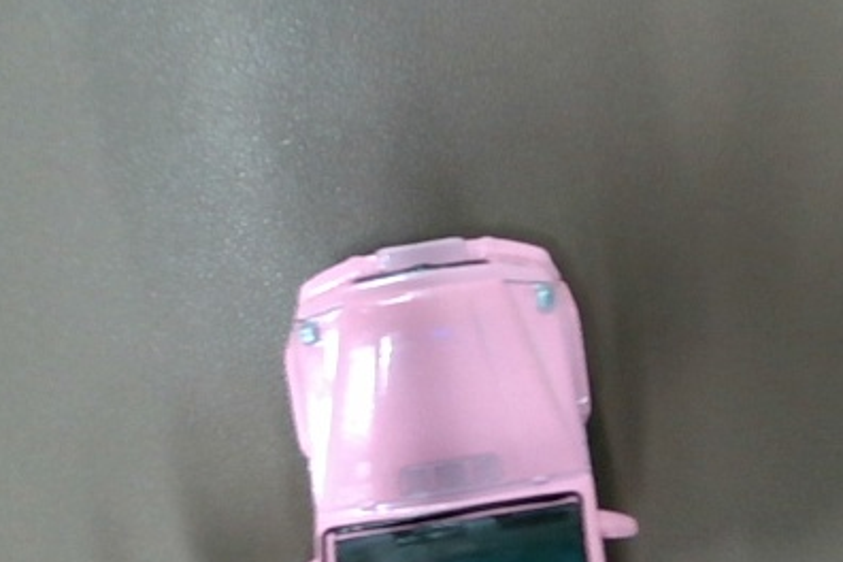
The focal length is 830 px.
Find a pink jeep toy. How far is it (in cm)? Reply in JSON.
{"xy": [433, 354], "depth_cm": 13.5}
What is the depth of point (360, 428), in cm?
13.4
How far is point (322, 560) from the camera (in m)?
0.126
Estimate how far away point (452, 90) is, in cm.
15.4
